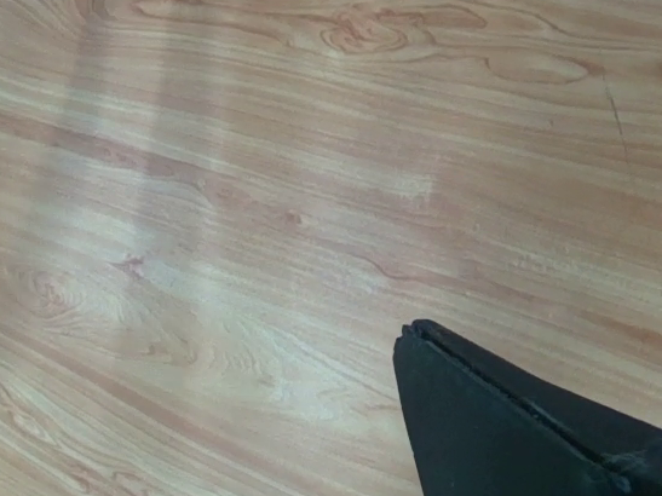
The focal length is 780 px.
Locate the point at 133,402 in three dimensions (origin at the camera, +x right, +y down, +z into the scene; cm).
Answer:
(-12.1, 9.5, 46.5)

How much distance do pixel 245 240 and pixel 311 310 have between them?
55mm

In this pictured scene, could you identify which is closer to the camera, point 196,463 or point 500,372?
point 500,372

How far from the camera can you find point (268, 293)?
1.419 feet

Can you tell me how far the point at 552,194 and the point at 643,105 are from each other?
5.2 centimetres

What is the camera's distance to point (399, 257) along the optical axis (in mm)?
406

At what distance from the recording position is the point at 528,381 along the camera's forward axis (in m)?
0.112

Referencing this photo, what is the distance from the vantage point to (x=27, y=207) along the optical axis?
0.497m

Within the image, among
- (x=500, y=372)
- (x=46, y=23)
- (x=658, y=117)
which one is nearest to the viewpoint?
(x=500, y=372)

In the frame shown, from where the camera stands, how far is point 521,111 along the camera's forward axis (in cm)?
38.5

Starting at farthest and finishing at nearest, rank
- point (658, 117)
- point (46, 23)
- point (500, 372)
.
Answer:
point (46, 23) > point (658, 117) > point (500, 372)

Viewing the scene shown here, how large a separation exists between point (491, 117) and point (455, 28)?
4.8 centimetres

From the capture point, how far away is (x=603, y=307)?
37.3 centimetres

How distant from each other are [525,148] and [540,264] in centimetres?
5.4

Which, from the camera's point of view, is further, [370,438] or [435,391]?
[370,438]

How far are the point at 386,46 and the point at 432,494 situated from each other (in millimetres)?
309

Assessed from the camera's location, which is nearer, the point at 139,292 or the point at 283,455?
the point at 283,455

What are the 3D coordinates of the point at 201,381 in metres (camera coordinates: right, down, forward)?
(-0.076, 0.077, 0.448)

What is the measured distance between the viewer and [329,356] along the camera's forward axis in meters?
0.420

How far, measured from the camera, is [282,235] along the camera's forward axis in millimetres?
429

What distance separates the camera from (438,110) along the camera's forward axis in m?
0.398

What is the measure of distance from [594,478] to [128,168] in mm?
416

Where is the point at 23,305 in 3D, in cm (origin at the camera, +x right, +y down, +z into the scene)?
(-20.6, 3.9, 49.8)
